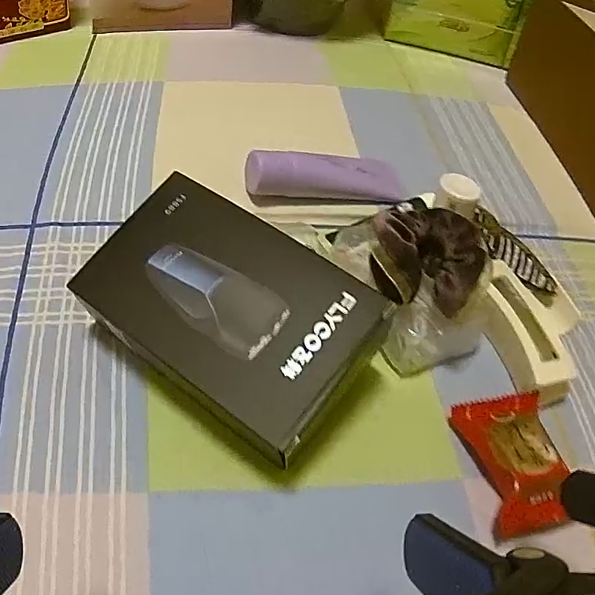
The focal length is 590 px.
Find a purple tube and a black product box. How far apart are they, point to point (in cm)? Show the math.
Purple tube: pixel (297, 175), depth ≈ 34.2 cm
Black product box: pixel (240, 314), depth ≈ 24.0 cm
Offset across the image ≈ 10.5 cm
Depth offset = 34.2 − 24.0 = 10.2 cm
Straight-line distance = √(offset across the image² + depth offset²) = √(10.5² + 10.2²) = 14.6 cm
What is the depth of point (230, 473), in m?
0.258
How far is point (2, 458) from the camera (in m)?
0.255
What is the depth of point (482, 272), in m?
0.249
